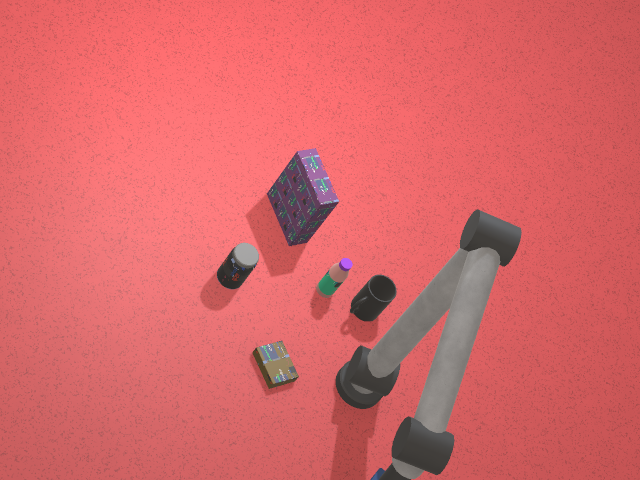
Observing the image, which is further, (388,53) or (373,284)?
(388,53)

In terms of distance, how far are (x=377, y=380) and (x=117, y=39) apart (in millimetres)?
1116

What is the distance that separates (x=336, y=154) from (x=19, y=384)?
3.673ft

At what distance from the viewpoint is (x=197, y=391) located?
4.19 meters

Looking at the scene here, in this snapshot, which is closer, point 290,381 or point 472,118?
point 290,381

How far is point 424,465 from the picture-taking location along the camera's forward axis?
12.164ft

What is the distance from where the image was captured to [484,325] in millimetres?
4610

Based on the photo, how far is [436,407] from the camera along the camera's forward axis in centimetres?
371.9

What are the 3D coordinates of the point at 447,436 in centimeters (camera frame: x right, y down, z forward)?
(26.2, 40.3, 371.9)

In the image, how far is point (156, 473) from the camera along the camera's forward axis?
4.04 m

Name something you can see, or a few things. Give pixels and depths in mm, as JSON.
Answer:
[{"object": "jar", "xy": [238, 266], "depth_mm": 4276}, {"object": "bottle", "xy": [334, 278], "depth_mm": 4385}]

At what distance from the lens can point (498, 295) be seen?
4676 mm

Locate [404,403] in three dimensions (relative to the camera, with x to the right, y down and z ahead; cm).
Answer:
(20.5, 39.7, 439.7)

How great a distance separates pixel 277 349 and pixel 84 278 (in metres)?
0.48

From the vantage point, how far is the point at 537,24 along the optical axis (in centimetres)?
522.3

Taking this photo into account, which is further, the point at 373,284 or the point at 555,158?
the point at 555,158

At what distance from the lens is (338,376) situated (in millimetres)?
4335

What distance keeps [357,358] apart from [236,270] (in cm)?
35.4
